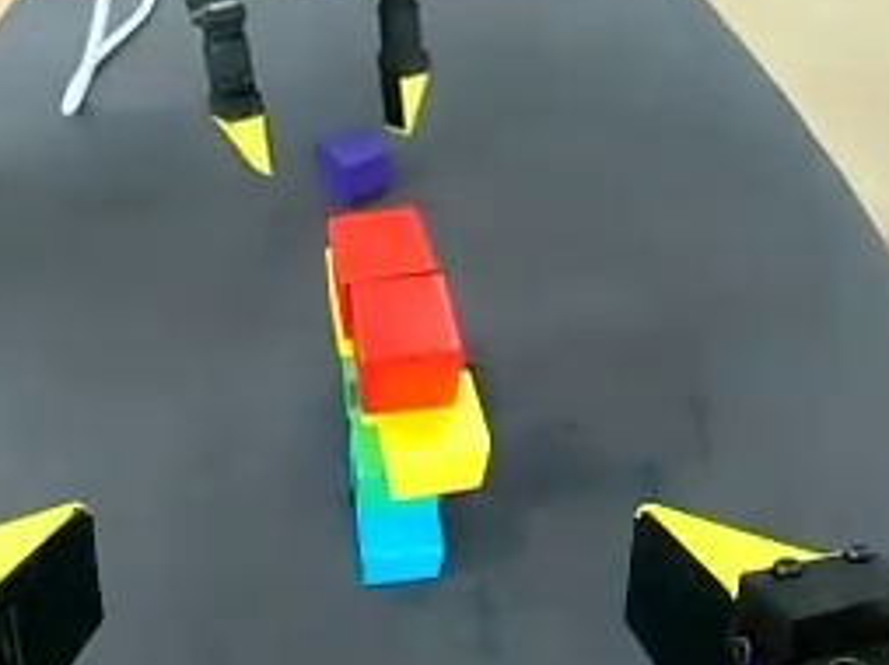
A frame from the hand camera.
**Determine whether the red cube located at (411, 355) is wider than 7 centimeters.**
No.

